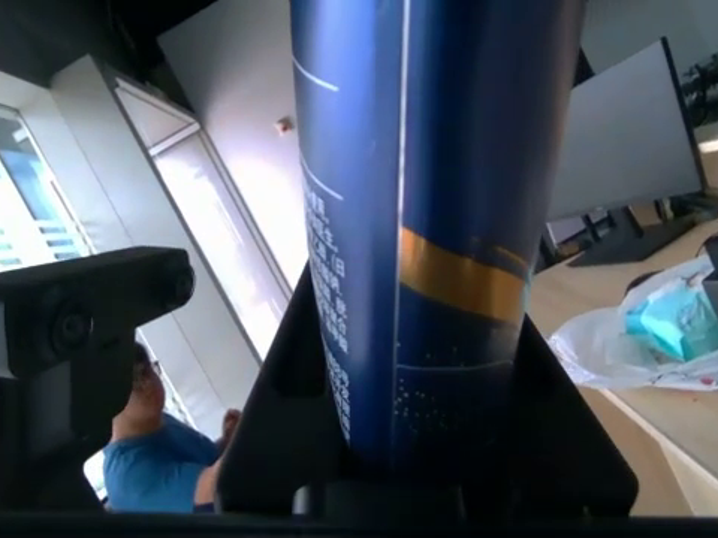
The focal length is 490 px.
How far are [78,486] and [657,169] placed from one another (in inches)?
42.14

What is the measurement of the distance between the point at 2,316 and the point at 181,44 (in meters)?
4.27

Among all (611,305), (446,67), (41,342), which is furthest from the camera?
(611,305)

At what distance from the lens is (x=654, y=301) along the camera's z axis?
0.59 m

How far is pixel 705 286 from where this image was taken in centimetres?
51.6

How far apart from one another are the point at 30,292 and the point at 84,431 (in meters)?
0.08

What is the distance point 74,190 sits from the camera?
2.76 meters

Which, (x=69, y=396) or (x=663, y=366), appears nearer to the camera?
(x=69, y=396)

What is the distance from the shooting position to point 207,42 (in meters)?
3.78

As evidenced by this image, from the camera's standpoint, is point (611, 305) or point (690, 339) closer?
point (690, 339)

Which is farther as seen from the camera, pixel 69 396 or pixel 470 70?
pixel 69 396

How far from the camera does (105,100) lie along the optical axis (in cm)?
277.7

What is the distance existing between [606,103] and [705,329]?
0.65 meters

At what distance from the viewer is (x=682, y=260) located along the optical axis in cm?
89.6

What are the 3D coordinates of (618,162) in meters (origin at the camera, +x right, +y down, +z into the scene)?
(0.563, -0.232, 1.052)

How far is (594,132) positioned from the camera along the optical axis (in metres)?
1.09

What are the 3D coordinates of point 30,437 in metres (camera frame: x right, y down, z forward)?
(-0.119, 0.061, 0.177)

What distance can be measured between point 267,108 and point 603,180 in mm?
3194

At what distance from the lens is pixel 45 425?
181 mm

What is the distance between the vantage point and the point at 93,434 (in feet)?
0.66

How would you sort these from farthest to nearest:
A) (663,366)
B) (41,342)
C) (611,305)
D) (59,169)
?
(59,169) → (611,305) → (663,366) → (41,342)

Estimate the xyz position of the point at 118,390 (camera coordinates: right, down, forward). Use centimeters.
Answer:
(-10.2, 5.2, 20.7)

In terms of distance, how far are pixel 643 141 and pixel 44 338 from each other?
1076 mm
